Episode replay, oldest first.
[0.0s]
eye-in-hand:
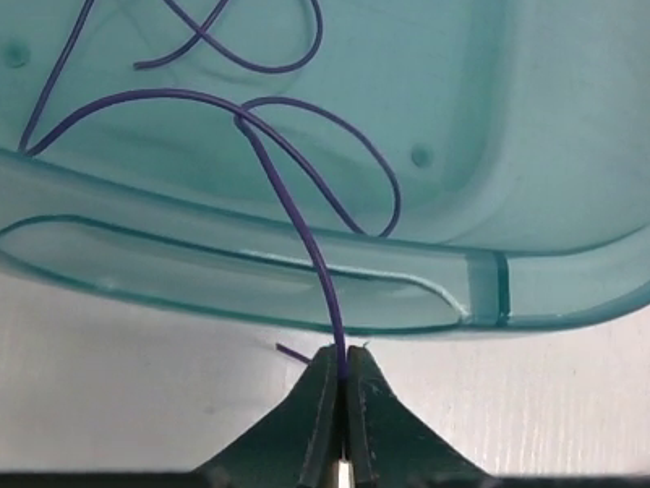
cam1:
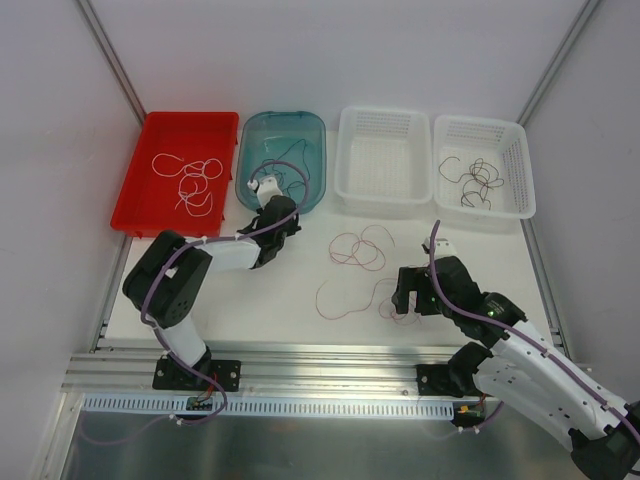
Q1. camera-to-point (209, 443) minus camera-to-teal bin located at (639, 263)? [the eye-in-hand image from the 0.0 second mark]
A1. Relative to the teal bin located at (639, 263), point (209, 443) is further back by 1.8 inches.

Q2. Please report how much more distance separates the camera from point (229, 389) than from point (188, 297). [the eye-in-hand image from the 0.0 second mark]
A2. Along the depth axis, point (229, 389) lies beyond point (188, 297) by 2.8 inches.

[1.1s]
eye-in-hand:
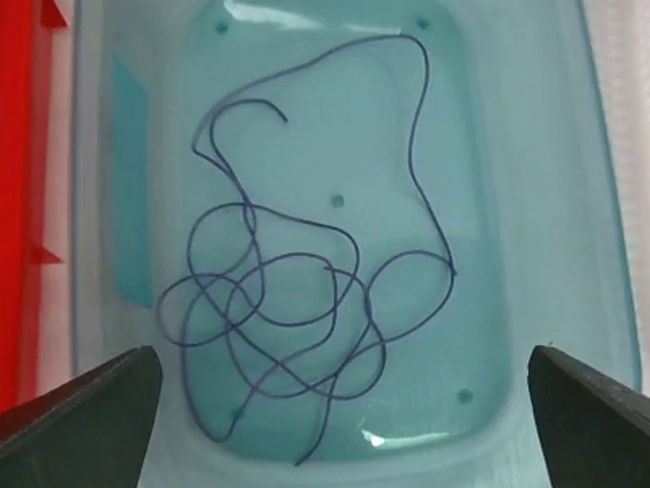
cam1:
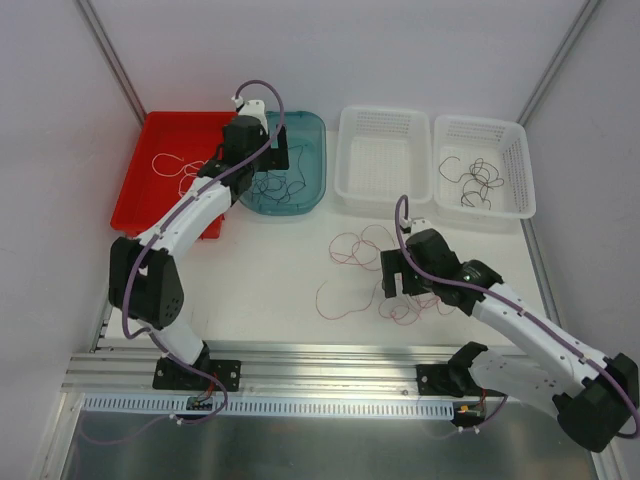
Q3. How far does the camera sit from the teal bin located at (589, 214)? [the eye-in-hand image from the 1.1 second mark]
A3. The teal bin located at (589, 214) has a depth from the camera of 12.1 inches.

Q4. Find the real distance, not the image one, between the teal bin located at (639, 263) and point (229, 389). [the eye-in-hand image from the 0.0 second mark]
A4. The direct distance between the teal bin located at (639, 263) and point (229, 389) works out to 4.6 inches.

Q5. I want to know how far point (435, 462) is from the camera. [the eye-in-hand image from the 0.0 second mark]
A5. Point (435, 462) appears at a camera distance of 3.1 inches.

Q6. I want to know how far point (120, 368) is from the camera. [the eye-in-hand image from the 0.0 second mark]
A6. The scene depth at point (120, 368) is 7.1 inches.

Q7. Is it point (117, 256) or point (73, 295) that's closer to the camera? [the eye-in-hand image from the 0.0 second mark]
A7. Of point (117, 256) and point (73, 295), the shallower in depth is point (117, 256).

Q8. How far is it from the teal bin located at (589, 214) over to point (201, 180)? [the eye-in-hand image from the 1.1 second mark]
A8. Straight-line distance, the teal bin located at (589, 214) to point (201, 180): 8.5 inches.

